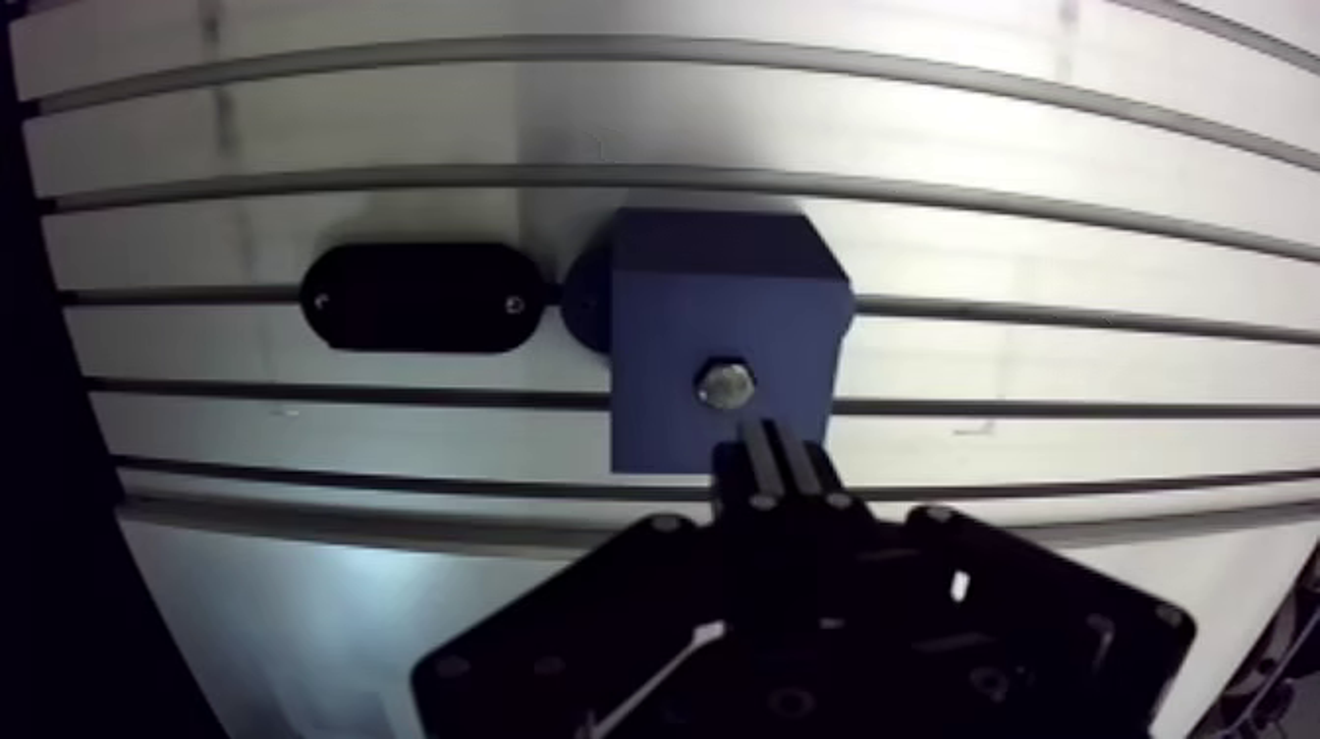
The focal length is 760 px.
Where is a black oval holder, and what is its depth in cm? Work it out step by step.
Location: (421, 297)
Edges: (424, 242), (424, 352)
Size in pixels = 352 - 242 = 110 px
Real size: about 4.4 cm
Distance from the camera = focal length * real size / size in pixels = 760 * 4.4 / 110 = 30.4 cm
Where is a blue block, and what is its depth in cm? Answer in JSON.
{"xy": [678, 325], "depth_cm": 23.5}
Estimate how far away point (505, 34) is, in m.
0.255
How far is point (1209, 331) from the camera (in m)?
0.311
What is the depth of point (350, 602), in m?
0.380
